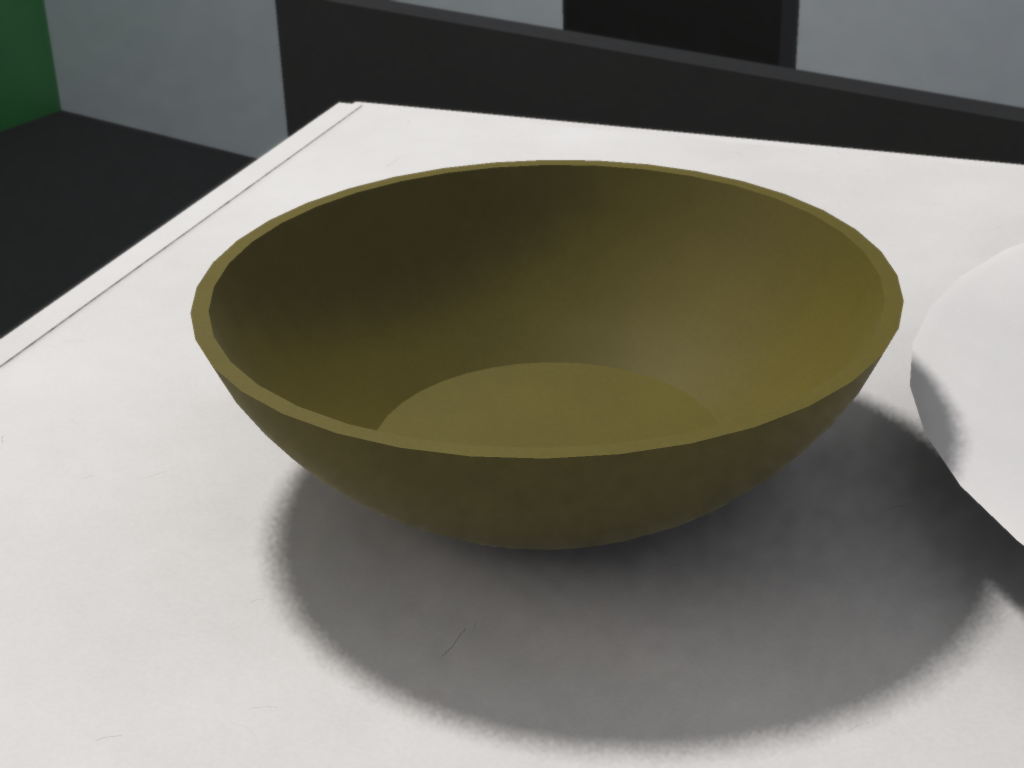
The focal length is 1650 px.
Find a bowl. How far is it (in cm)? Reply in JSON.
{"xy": [547, 343], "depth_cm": 32.8}
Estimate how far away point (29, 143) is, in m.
3.980
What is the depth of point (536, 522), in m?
0.245
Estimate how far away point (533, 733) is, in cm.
23.3
